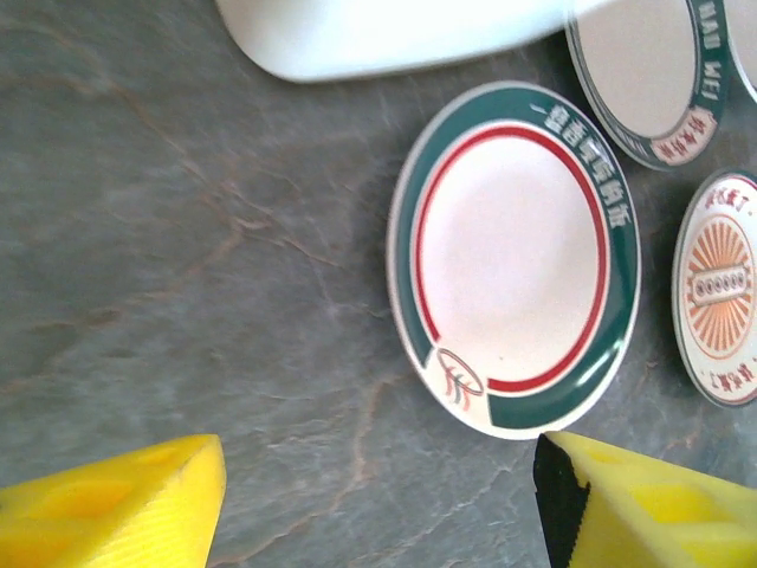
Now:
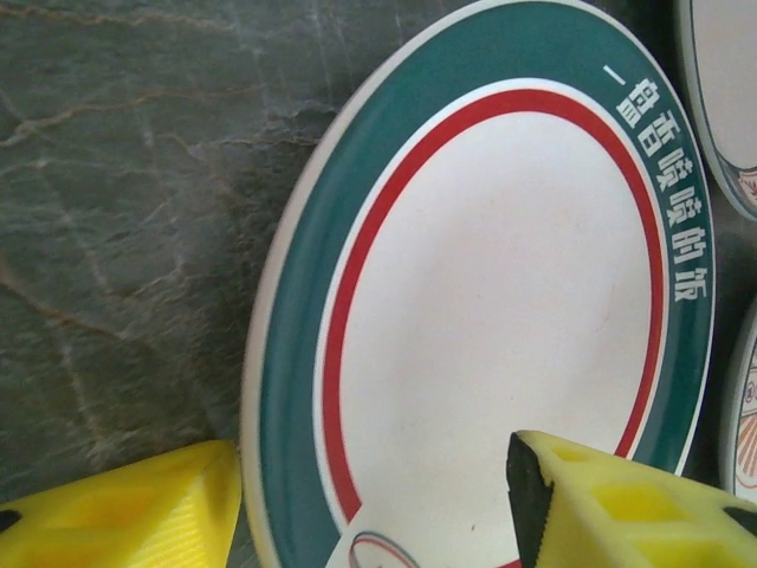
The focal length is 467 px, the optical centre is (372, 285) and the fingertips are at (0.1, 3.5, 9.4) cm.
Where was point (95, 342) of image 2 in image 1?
[325, 267]
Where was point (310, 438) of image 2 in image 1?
[413, 300]
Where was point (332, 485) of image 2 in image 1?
[426, 323]
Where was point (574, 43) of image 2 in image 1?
[509, 102]
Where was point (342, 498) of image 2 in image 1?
[431, 330]
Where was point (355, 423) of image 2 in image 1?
[432, 296]
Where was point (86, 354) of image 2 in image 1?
[323, 272]
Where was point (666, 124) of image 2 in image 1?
[578, 127]
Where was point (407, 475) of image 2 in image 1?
[461, 325]
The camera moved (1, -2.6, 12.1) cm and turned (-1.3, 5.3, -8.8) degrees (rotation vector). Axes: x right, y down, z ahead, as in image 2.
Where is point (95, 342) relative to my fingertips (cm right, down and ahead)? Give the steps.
Match in image 1: (325, 267)
Lens distortion: small
With the camera's turn undone = (325, 267) rotated by (1.3, -5.3, 8.8) degrees = (285, 246)
Disparity in x = 285 - 95 = 190 px
Pixels from centre = 285 - 372 = -87 px
Depth = (focal length * move right - pixels from centre * move ahead) / disparity = (467 * 1 - (-87) * 12.1) / 190 = (467 - (-1052.7)) / 190 = 1519.7 / 190 = 8.0 cm
Right of the camera = (x - centre x) * depth / focal length = (95 - 372) * 8.0 / 467 = -4.7 cm
Down from the camera = (y - centre y) * depth / focal length = (342 - 285) * 8.0 / 467 = 1.0 cm
Offset = (right, down, depth) - fingertips = (-4.7, 1.0, 8.0) - (0.1, 3.5, 9.4) = (-4.8, -2.5, -1.4) cm
Between the fingers? no
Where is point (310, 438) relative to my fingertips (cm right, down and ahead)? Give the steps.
Match in image 1: (413, 300)
Lens distortion: small
With the camera's turn undone = (413, 300) rotated by (1.3, -5.3, 8.8) degrees = (368, 292)
Disparity in y = 292 - 438 = -146 px
Pixels from centre = 292 - 285 = 7 px
Depth = (focal length * move down - pixels from centre * move ahead) / disparity = (467 * (-2.6) - 7 * 12.1) / (-146) = (-1214.2 - 84.7) / (-146) = -1298.9 / (-146) = 8.9 cm
Right of the camera = (x - centre x) * depth / focal length = (310 - 372) * 8.9 / 467 = -1.2 cm
Down from the camera = (y - centre y) * depth / focal length = (438 - 285) * 8.9 / 467 = 2.9 cm
Offset = (right, down, depth) - fingertips = (-1.2, 2.9, 8.9) - (0.1, 3.5, 9.4) = (-1.3, -0.6, -0.5) cm
Between the fingers? yes
